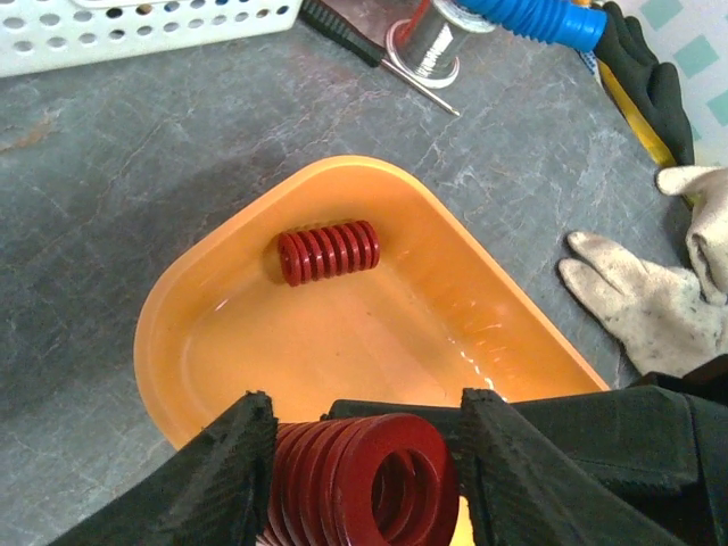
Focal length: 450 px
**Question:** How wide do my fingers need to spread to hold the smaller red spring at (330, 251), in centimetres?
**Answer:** 2.8 centimetres.

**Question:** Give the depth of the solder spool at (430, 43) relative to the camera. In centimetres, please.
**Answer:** 32.0 centimetres.

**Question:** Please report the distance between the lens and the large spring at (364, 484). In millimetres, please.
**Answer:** 79 millimetres.

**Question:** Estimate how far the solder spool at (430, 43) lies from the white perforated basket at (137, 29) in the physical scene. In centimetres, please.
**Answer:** 19.2 centimetres.

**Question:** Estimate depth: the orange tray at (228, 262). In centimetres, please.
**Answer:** 22.2 centimetres.

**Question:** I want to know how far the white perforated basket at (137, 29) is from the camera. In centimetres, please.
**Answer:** 24.8 centimetres.

